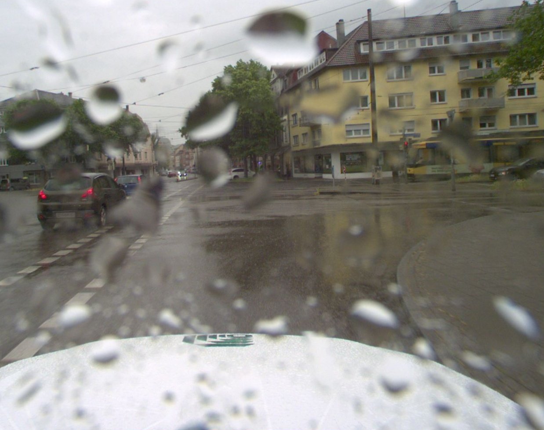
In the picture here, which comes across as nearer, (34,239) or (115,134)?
(34,239)

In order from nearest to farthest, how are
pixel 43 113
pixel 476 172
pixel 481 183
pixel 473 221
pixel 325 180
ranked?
pixel 473 221
pixel 481 183
pixel 476 172
pixel 325 180
pixel 43 113

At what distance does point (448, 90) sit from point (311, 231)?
1493 inches

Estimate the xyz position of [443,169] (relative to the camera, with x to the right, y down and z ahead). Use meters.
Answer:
(12.23, -3.38, 33.15)

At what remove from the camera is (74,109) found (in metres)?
66.8

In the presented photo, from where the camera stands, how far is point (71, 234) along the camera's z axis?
10356 millimetres

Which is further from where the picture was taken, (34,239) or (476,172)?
(476,172)

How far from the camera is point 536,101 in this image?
1693 inches

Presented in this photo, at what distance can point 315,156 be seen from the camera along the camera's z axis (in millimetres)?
55017

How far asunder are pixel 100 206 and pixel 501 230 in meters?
9.88

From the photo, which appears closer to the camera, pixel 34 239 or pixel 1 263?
pixel 1 263

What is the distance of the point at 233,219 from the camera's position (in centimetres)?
1349

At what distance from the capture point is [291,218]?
13213mm

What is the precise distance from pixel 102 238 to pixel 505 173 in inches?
976

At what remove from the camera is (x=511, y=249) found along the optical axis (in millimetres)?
7989

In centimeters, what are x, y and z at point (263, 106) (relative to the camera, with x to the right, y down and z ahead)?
(-122, -1276, 5009)

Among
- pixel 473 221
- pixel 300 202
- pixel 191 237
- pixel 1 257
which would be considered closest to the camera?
pixel 1 257

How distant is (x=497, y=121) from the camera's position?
43.4 m

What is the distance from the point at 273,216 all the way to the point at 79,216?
591cm

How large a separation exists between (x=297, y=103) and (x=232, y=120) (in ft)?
33.2

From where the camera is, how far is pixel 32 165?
221 feet

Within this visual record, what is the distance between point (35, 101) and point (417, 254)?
65.3m

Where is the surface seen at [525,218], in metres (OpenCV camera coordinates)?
(6.29, 0.02, 11.94)
